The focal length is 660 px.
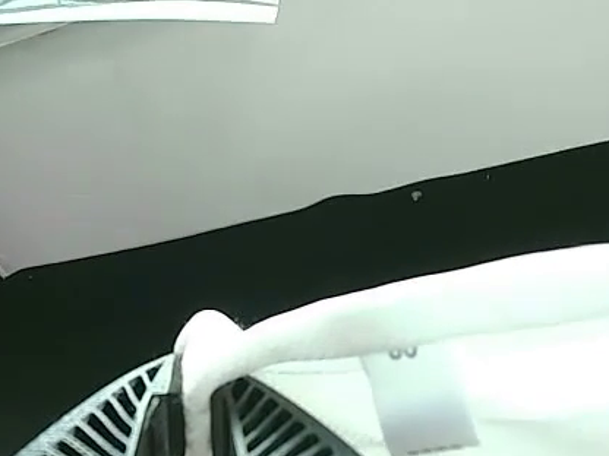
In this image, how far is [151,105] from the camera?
0.69 metres

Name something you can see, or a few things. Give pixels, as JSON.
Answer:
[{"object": "cloth", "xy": [489, 379]}]

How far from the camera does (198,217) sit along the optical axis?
0.77 meters

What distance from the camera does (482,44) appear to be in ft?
2.09

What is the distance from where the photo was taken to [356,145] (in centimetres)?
70.2

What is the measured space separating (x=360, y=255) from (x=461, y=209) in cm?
11.3

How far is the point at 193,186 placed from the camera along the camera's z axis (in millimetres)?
746

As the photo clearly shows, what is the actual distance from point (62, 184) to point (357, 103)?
352 mm

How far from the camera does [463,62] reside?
64.7 centimetres

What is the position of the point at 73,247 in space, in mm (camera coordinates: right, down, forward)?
(-289, 24, 813)

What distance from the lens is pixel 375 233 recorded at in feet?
2.27

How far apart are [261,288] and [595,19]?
388mm

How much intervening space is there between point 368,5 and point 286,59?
90mm

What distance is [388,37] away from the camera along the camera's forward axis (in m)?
0.64

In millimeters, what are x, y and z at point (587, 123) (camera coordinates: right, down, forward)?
(271, -99, 671)
